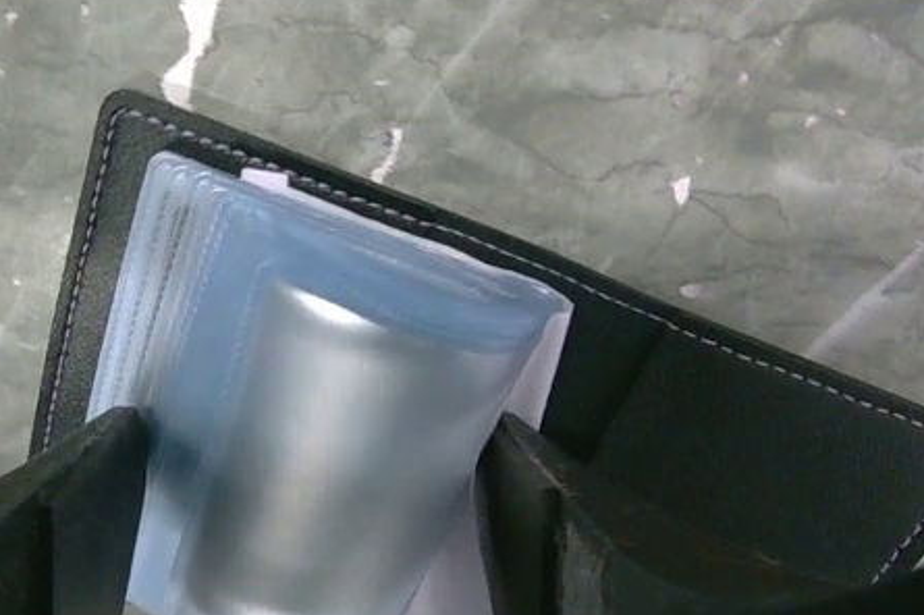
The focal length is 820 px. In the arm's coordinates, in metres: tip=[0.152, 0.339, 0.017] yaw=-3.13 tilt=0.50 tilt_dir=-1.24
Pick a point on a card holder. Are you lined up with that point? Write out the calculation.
Card holder: at (831, 476)
Spot straight below the gripper: (328, 423)
Error right in the image ≈ 0.091 m
Error up in the image ≈ -0.006 m
Image right, in the arm's axes = (cos(yaw), sin(yaw)) = (cos(-3.13), sin(-3.13)) = (-1.000, -0.012)
Image up, in the arm's axes = (-sin(yaw), cos(yaw)) = (0.012, -1.000)
Move = error right × image right + error up × image up = 0.091 × (-1.000, -0.012) + (-0.006) × (0.012, -1.000) = (-0.091, 0.005) m
New position = tip + move = (0.152, 0.339) + (-0.091, 0.005) = (0.061, 0.344) m
Distance to move = √((-0.091)² + 0.005²) = 0.091 m
Lined up (within 0.02 m)? 0.091 ≥ 0.02, so no
